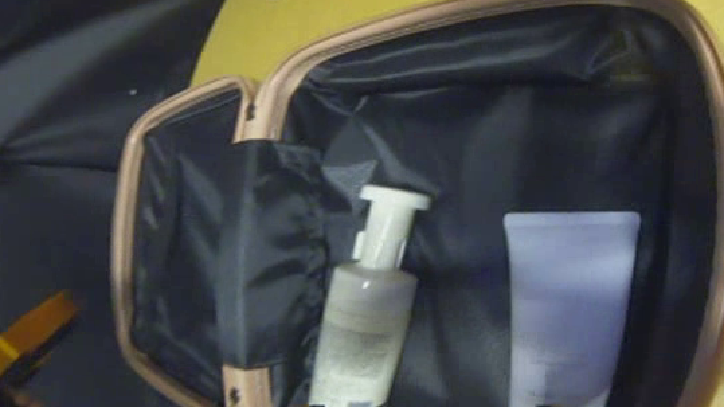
Question: Give me the range from the camera to the pale tube at pixel (567, 310). Report lengths in inches.
Answer: 6.2

Question: How far does the suitcase at pixel (723, 176) sit from the pale tube at pixel (567, 310), in inches?
Answer: 3.9

Question: Is the white pump bottle at pixel (363, 337) more remote from the camera than the suitcase at pixel (723, 176)? Answer yes or no.
Answer: yes

Question: From this vantage point, how far off is point (571, 229), in inches?
Answer: 6.7

Question: How much distance separates the camera from point (102, 203), in inches?
Answer: 21.2

Question: please estimate depth for point (512, 219)
Report lengths in inches.
Answer: 7.8

Question: What's nearer the camera in this picture, point (434, 292) or point (75, 328)?
Answer: point (434, 292)

Question: camera to point (437, 269) distance pls
Report lengths in inches.
Answer: 8.9

